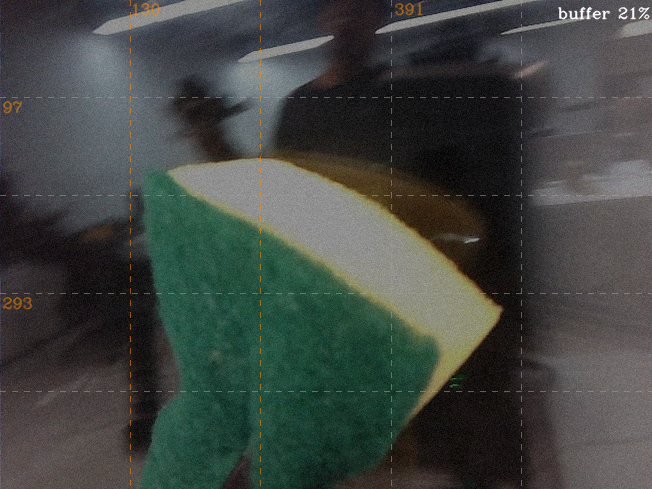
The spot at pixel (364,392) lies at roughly 8.4cm from the camera.
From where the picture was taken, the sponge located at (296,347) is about 8.5cm away.
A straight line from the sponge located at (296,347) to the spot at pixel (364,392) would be 1.5cm long.
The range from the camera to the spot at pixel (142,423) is 91.6cm.
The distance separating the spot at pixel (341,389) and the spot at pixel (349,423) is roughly 0.7cm.
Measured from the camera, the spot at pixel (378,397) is 8.5cm away.
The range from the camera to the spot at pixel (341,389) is 8.4cm.
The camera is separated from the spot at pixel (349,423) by 8.5cm.
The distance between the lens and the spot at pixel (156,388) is 93.3cm.
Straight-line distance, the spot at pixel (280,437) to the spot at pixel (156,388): 94.8cm.
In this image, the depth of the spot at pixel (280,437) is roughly 8.7cm.
